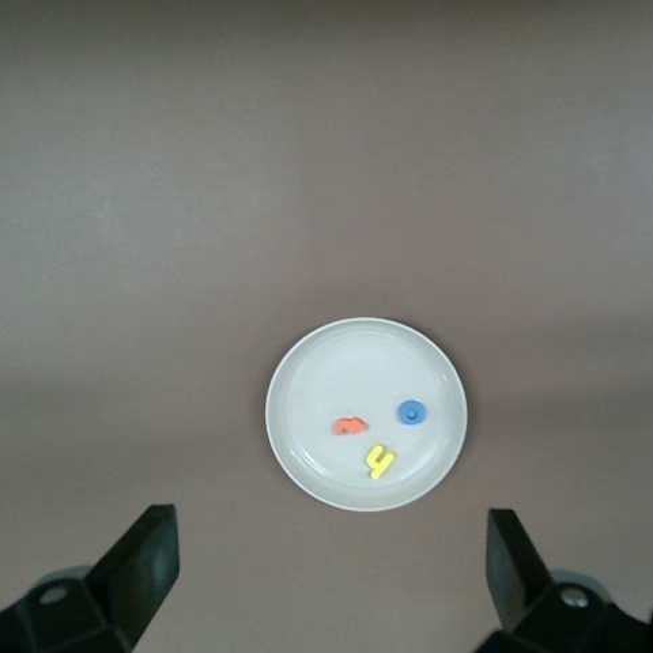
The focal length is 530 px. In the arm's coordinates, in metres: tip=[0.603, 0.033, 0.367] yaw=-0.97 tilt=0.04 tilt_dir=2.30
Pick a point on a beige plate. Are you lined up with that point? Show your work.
Beige plate: at (297, 449)
Spot straight below the gripper: (373, 344)
Error right in the picture ≈ -0.080 m
Error up in the picture ≈ -0.109 m
Picture right, in the arm's axes = (cos(yaw), sin(yaw)) = (cos(-0.97), sin(-0.97)) = (0.565, -0.825)
Picture up, in the arm's axes = (-sin(yaw), cos(yaw)) = (0.825, 0.565)
Move = error right × picture right + error up × picture up = -0.080 × (0.565, -0.825) + (-0.109) × (0.825, 0.565) = (-0.135, 0.004) m
Goal = tip + move = (0.603, 0.033) + (-0.135, 0.004) = (0.468, 0.037) m
Distance to move = √((-0.135)² + 0.004²) = 0.135 m
Lined up (within 0.02 m)? 0.135 ≥ 0.02, so no
